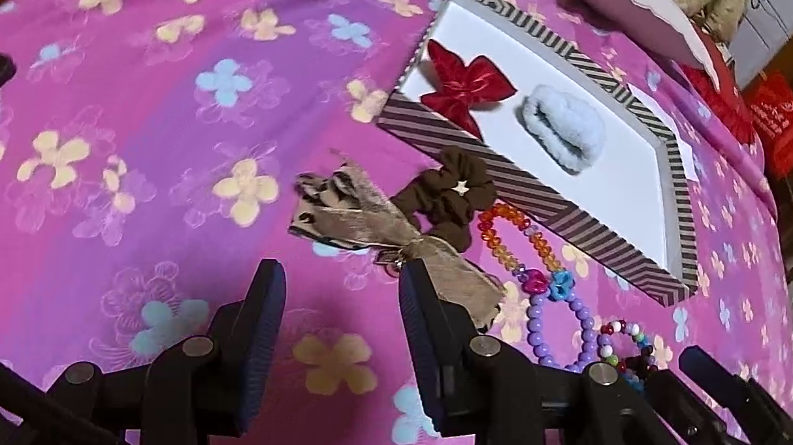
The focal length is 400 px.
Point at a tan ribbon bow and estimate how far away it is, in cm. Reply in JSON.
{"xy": [345, 211], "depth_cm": 20.9}
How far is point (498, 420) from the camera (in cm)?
5.5
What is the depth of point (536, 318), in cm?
22.9
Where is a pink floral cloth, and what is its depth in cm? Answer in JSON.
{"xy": [214, 19], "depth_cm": 28.6}
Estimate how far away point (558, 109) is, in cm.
30.5
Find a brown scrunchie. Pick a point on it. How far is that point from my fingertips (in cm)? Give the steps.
Where the fingertips would meet: pixel (343, 272), depth ≈ 13.1 cm
Brown scrunchie: pixel (432, 192), depth ≈ 23.7 cm
Ahead = object depth − fingertip depth = 23.7 − 13.1 = 10.6 cm
Right of the fingertips ≈ 5.3 cm
Down from the fingertips ≈ -2.0 cm
Total distance = √(ahead² + right² + down²) = √(10.6² + 5.3² + (-2.0)²) = 12.0 cm
